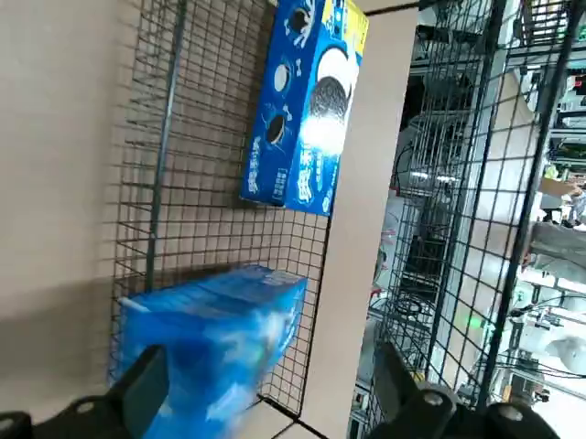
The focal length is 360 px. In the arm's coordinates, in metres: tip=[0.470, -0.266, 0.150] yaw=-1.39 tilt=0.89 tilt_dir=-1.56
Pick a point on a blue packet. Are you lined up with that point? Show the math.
Blue packet: at (210, 329)
Spot straight below the gripper: (216, 316)
Offset right in the image ~ -0.009 m
Offset up in the image ~ -0.001 m
Image right, in the arm's axes = (cos(yaw), sin(yaw)) = (cos(-1.39), sin(-1.39)) = (0.180, -0.984)
Image up, in the arm's axes = (-sin(yaw), cos(yaw)) = (0.984, 0.180)
Move = offset right * image right + offset up * image up = -0.009 * (0.180, -0.984) + (-0.001) * (0.984, 0.180) = (-0.003, 0.009) m
New position = tip + move = (0.470, -0.266) + (-0.003, 0.009) = (0.467, -0.257) m
Distance to move = sqrt((-0.003)**2 + 0.009**2) = 0.009 m
Lined up (within 0.02 m)? 0.009 < 0.02, so yes
